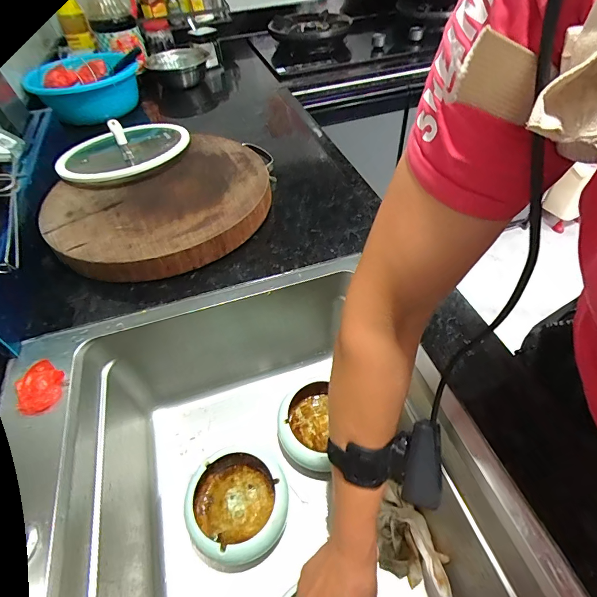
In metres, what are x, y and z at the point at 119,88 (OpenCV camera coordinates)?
(-0.428, -0.502, 0.865)

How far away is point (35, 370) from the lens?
16.06 inches

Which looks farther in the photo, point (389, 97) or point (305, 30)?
point (305, 30)

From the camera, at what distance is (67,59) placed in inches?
33.96

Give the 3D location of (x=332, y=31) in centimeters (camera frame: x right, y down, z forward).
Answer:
(11.2, -88.9, 120.5)

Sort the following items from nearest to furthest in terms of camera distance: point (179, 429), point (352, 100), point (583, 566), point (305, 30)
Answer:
point (583, 566), point (179, 429), point (352, 100), point (305, 30)

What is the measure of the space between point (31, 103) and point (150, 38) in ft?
1.71

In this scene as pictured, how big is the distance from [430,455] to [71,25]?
4.411 feet

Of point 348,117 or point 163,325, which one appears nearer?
point 163,325

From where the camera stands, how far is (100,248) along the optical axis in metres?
0.49

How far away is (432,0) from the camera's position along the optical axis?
3.914ft

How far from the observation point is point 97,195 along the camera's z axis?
577mm

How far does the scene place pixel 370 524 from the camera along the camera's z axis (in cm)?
31.9

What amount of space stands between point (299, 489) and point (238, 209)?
0.41 metres

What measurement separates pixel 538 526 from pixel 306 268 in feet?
1.17

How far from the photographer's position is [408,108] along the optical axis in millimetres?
1148

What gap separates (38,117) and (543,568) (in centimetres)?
101.1

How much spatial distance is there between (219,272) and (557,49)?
0.42 meters

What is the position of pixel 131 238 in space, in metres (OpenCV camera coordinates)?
(-0.231, -0.082, 0.501)

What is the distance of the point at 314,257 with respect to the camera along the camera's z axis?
51.4 centimetres

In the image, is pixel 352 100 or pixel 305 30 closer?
pixel 352 100

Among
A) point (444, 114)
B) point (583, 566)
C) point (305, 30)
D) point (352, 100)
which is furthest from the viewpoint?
point (305, 30)

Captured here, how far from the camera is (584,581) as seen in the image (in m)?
0.27
